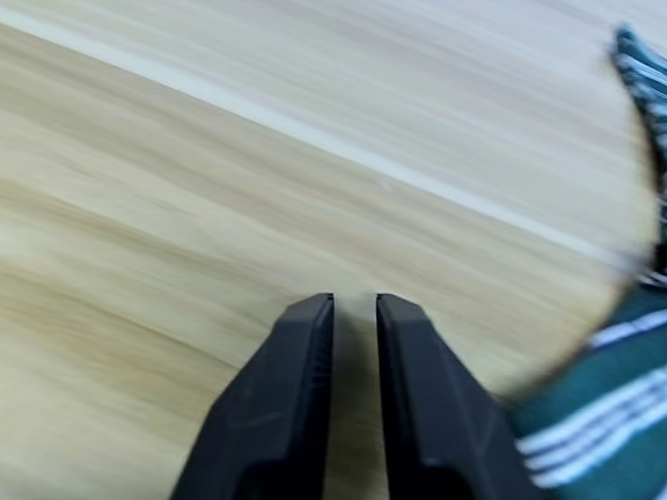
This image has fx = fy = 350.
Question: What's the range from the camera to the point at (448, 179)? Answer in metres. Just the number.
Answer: 0.14

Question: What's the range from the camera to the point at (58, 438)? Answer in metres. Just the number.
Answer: 0.08

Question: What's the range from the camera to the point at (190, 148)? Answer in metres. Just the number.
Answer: 0.12

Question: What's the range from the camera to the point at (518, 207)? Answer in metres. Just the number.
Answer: 0.14

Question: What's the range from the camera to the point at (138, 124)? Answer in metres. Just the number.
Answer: 0.13

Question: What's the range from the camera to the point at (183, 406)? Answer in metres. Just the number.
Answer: 0.08

